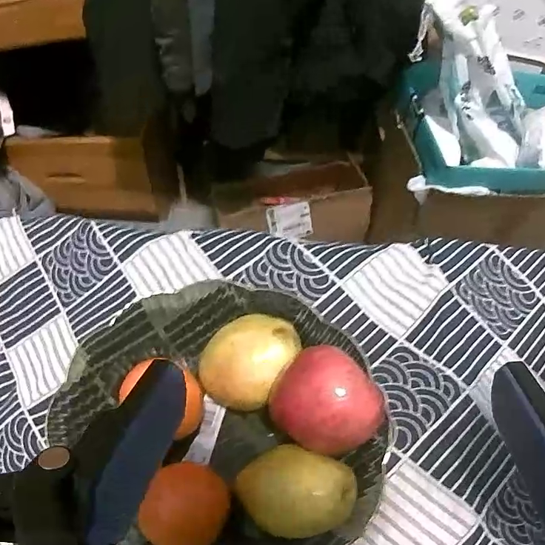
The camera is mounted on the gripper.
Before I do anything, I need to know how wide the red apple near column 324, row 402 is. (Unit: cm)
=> 6.6 cm
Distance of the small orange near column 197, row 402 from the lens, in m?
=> 0.303 m
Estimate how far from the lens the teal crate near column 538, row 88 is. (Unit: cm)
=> 78.2 cm
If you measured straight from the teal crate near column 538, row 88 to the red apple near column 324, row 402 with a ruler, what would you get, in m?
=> 0.768 m
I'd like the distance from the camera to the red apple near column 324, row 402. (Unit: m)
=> 0.252 m
